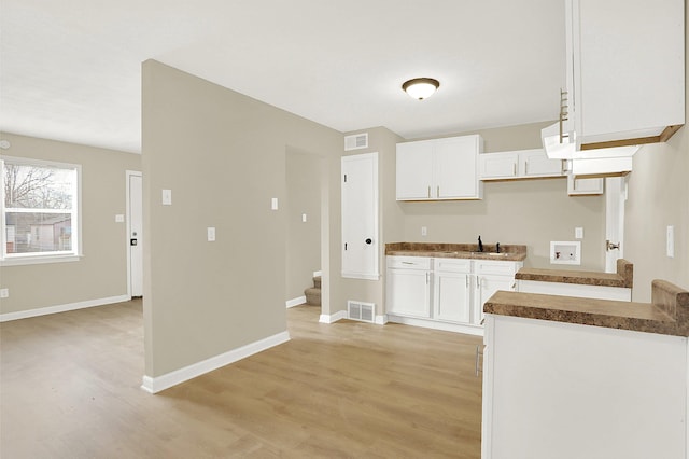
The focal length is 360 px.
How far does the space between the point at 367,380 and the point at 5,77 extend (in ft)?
12.5

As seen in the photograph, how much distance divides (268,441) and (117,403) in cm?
121

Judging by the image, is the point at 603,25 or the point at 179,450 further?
the point at 179,450

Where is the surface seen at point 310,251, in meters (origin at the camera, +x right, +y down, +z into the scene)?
(-0.55, 0.36, 5.87)

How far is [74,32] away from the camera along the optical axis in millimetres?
2318

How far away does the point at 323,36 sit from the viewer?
2.37 metres

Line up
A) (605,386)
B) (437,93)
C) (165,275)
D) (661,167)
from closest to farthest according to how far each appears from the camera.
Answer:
(605,386) < (661,167) < (165,275) < (437,93)

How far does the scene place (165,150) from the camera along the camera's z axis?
8.94 ft

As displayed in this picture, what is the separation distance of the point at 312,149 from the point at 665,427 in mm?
3745

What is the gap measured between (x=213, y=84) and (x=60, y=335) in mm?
3335

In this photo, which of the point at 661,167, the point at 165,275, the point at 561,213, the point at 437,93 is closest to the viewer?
the point at 661,167

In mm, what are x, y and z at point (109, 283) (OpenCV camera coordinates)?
(-3687, 852, 5695)

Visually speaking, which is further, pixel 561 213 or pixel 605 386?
pixel 561 213

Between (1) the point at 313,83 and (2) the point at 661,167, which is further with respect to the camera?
(1) the point at 313,83

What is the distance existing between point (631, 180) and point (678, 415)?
65.2 inches

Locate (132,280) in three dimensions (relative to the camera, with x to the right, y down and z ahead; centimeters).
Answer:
(-351, 85, 603)

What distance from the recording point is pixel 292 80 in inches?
121

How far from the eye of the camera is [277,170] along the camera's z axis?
373 cm

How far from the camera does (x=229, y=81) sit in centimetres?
308

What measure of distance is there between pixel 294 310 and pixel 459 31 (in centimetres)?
401

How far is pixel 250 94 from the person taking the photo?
337cm

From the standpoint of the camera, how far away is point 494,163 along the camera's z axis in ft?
13.8

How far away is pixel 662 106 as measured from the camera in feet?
3.88
